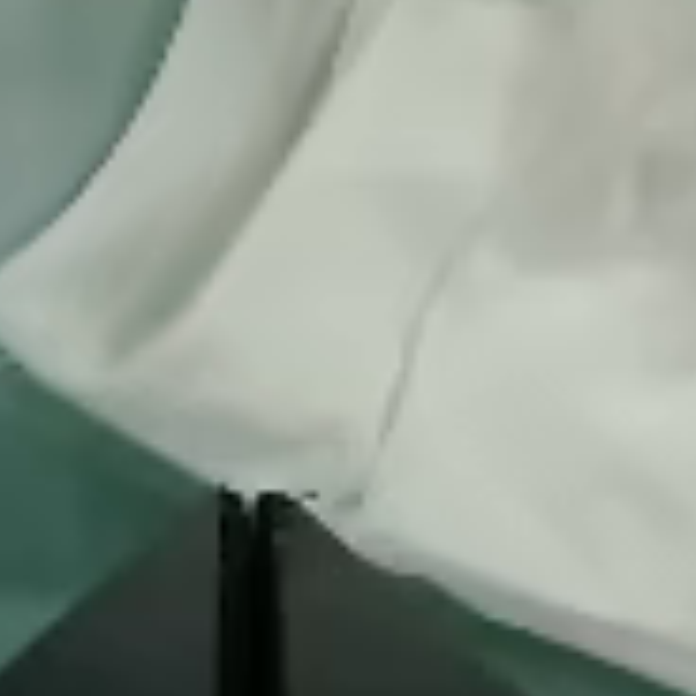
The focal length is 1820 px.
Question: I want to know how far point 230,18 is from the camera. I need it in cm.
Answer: The depth is 40.6 cm.

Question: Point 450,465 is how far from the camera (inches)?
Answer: It's roughly 17.1 in from the lens.

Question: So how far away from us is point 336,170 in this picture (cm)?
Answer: About 41.9 cm.

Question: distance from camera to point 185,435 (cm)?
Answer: Looks like 40.0 cm.

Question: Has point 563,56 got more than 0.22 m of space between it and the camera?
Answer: Yes

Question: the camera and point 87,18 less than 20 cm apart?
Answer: No

